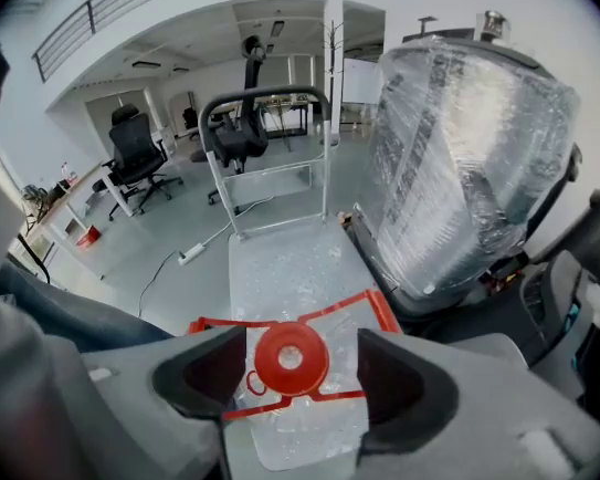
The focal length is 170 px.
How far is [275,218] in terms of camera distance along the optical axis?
1.288 meters

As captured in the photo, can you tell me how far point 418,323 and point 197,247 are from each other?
4.606 ft

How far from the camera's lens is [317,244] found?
0.855m

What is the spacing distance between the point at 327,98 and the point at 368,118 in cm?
382.1

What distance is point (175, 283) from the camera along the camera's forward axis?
938mm

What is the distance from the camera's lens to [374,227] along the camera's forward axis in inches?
29.28

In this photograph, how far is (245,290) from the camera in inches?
27.70

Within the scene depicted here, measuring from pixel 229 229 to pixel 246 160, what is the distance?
4.253 feet

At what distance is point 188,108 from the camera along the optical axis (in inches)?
137.61

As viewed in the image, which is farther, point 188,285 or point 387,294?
point 188,285

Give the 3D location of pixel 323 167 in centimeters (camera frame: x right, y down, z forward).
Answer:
(10.6, -33.4, 73.9)

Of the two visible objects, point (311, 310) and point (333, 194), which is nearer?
point (311, 310)

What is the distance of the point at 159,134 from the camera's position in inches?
113.05

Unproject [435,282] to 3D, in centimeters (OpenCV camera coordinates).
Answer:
(47.4, 14.3, 48.0)

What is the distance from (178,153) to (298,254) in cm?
385.2

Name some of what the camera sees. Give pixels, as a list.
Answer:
- red cap (291,358)
- office chair (139,148)
- wrapped load (465,148)

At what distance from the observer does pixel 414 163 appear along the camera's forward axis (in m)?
0.445

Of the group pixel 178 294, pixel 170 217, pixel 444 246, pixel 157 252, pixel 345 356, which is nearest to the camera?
pixel 444 246
